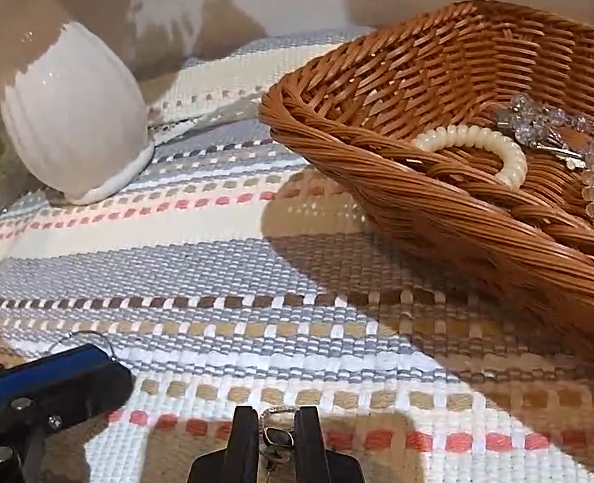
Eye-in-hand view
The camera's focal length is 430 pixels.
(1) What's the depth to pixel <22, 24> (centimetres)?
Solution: Roughly 18.6 cm from the viewpoint.
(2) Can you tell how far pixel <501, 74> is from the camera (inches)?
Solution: 8.5 in.
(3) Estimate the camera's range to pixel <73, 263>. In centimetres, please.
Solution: 22.6 cm or so.
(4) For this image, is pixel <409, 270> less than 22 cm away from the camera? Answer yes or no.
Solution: Yes
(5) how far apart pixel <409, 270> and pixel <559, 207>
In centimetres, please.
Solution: Approximately 6.7 cm.
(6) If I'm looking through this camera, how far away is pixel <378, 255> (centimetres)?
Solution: Somewhere near 17.5 cm.
